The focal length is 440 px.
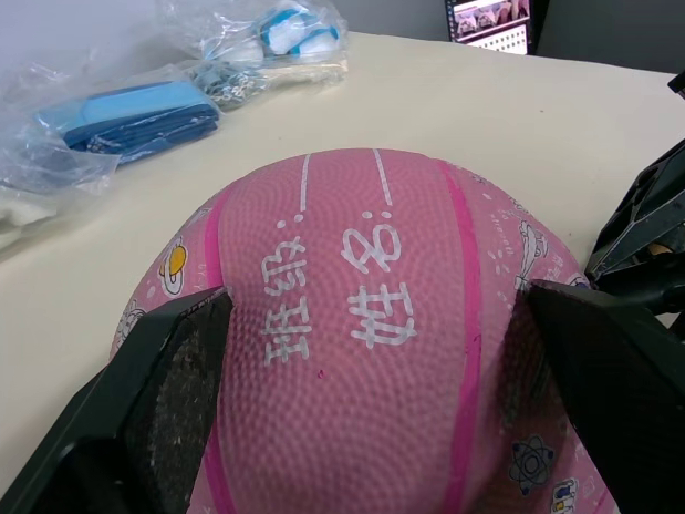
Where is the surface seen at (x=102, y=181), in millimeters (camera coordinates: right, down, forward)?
(-234, -74, 416)

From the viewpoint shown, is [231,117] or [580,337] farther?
[231,117]

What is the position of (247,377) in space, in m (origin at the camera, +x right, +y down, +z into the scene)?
(-0.019, 0.024, 0.085)

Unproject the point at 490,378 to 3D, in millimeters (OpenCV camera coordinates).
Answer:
(30, 24, 86)

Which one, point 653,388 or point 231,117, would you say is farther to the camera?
point 231,117

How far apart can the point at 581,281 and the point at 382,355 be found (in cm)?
6.2

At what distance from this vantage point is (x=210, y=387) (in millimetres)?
84

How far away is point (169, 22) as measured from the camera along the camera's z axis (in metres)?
0.636

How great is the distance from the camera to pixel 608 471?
0.073 meters

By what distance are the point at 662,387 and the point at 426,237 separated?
0.157 feet

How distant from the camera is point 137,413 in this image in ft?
0.192

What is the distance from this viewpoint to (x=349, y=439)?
0.076m

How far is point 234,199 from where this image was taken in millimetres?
116

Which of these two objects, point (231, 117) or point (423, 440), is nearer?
point (423, 440)

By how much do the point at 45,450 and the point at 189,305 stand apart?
3.1cm

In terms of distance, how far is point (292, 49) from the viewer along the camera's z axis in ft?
2.052

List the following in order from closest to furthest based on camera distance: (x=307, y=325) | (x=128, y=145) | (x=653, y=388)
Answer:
(x=653, y=388), (x=307, y=325), (x=128, y=145)

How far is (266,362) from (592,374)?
59 mm

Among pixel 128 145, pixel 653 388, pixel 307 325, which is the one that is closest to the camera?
pixel 653 388

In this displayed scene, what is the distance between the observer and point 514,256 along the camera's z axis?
100 millimetres

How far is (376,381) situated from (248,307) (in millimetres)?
31

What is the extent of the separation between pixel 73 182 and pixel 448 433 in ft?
1.378

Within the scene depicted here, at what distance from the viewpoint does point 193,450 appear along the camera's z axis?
0.076 meters
